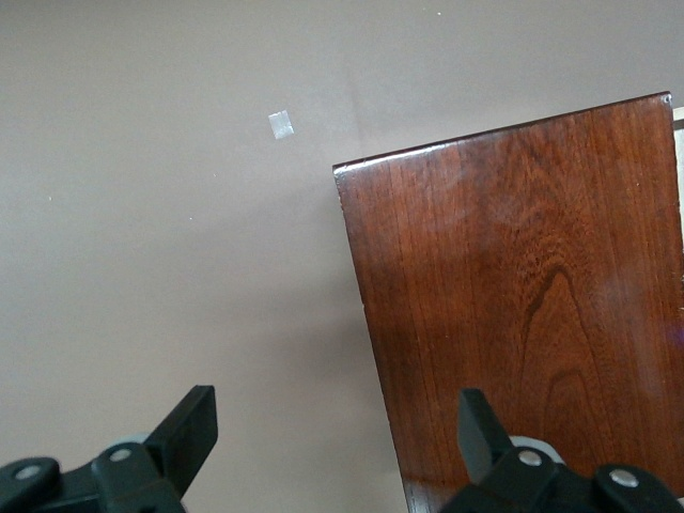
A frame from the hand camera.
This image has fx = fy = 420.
I want to touch the small white label seen at column 281, row 125. How should I move, in my own frame? Answer: 69 mm to the left, then 199 mm up, then 369 mm forward
